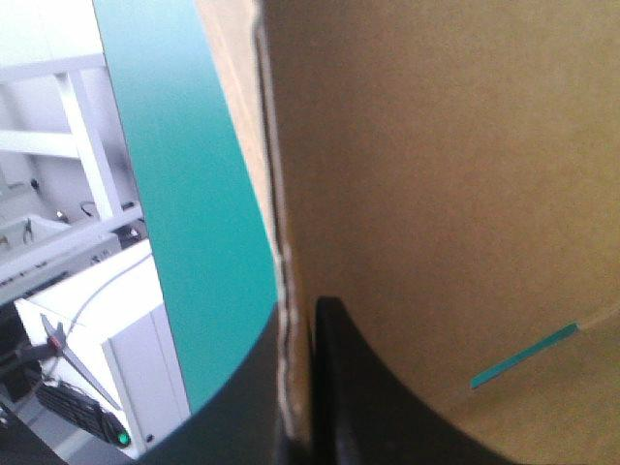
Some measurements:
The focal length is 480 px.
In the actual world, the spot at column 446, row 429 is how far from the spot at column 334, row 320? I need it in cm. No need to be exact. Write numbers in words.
Four centimetres.
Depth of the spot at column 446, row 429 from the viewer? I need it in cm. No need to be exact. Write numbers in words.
Seven centimetres.
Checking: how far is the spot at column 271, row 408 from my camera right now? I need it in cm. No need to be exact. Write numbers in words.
Seven centimetres.
